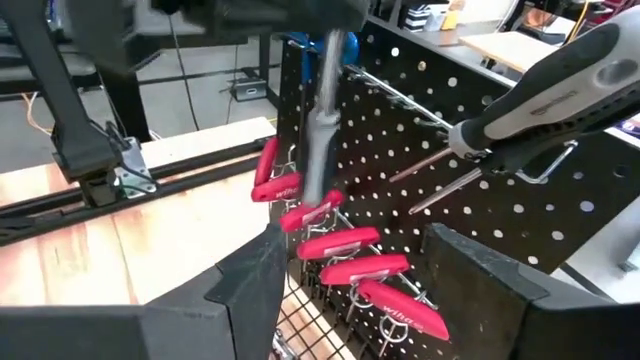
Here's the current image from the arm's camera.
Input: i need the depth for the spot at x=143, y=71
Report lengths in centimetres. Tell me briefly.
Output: Roughly 253.1 centimetres.
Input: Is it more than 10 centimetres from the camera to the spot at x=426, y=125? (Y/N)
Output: Y.
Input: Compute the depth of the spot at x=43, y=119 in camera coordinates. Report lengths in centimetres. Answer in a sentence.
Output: The spot at x=43, y=119 sits about 196.5 centimetres away.
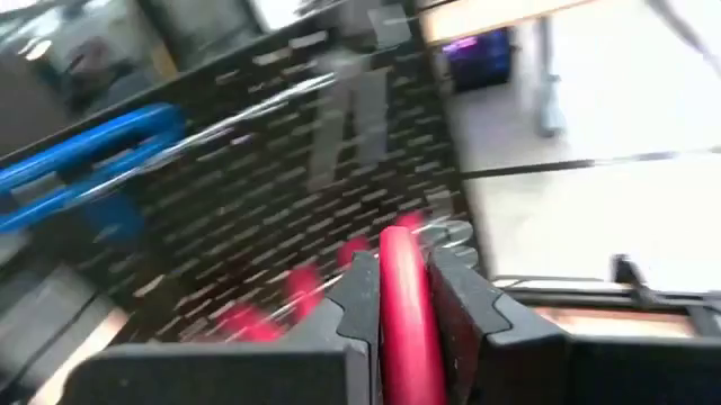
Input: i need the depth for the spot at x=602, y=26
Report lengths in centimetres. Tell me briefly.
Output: Roughly 306.7 centimetres.
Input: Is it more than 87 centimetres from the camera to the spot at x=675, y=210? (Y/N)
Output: Y.
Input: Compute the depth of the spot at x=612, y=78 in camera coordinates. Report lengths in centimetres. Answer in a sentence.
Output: The spot at x=612, y=78 sits about 238.2 centimetres away.
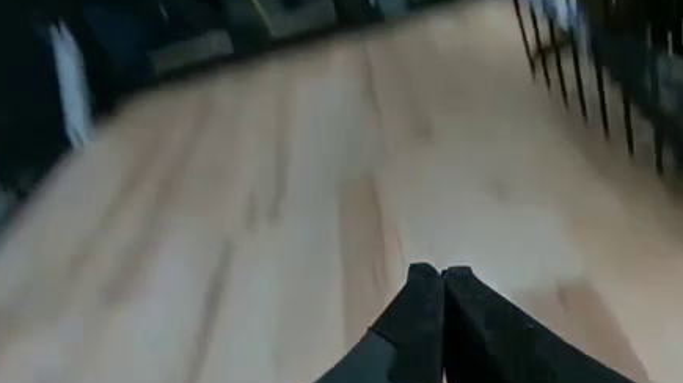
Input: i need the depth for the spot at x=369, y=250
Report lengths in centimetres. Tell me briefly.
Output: Roughly 31.8 centimetres.
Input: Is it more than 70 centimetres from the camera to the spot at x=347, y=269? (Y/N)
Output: N.
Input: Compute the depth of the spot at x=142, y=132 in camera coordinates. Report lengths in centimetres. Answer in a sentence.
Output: The spot at x=142, y=132 sits about 61.8 centimetres away.
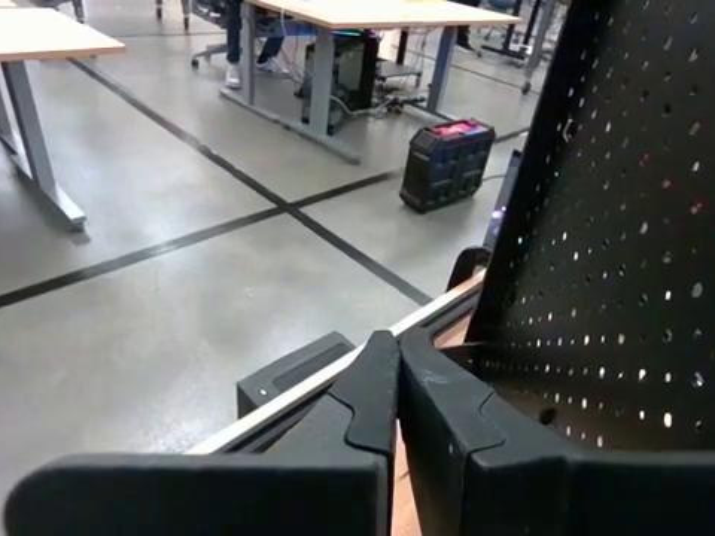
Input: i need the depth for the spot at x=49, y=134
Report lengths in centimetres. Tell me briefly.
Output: Roughly 269.9 centimetres.
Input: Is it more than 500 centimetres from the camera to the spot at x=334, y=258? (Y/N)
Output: N.
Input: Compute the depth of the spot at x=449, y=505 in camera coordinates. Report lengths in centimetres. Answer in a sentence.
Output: The spot at x=449, y=505 sits about 6.8 centimetres away.
